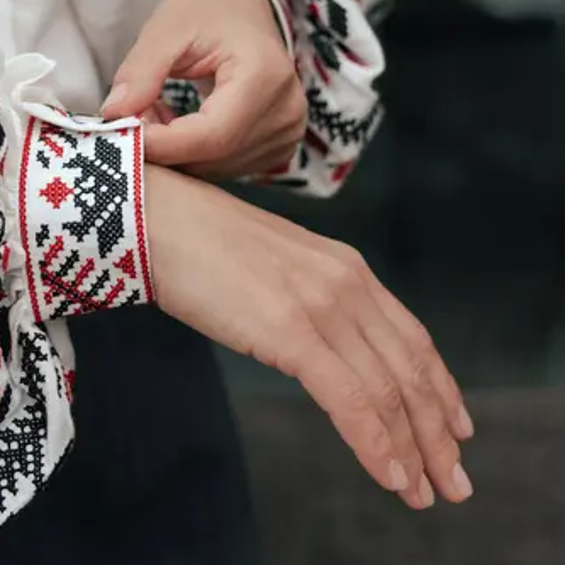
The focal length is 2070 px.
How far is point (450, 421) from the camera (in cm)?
89.1
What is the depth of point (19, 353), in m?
0.860
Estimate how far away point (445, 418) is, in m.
0.885
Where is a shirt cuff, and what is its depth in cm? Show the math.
Location: (83, 214)
Edges: (77, 117), (89, 313)
Size in the image = sqrt((89 - 77)^2 + (313 - 117)^2) = 196 px
True size: about 8.0 cm
Distance from the camera = focal length * true size / size in the image = 2070 * 8.0 / 196 = 84.5 cm
